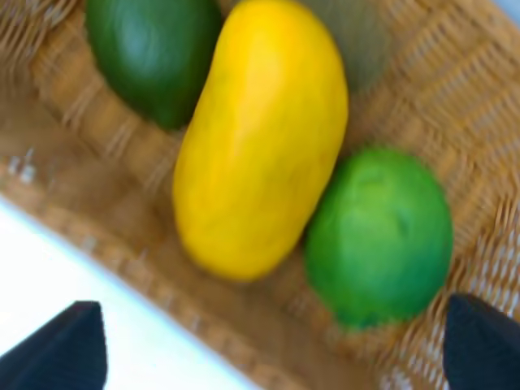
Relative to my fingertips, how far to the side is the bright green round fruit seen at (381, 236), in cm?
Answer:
right 4.7 centimetres
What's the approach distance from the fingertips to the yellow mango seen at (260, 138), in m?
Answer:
0.080 metres
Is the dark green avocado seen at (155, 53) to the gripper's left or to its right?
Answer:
left
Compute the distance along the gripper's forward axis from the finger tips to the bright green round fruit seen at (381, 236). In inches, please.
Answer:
3.3 inches
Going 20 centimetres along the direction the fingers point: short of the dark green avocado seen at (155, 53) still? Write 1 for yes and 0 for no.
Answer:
0
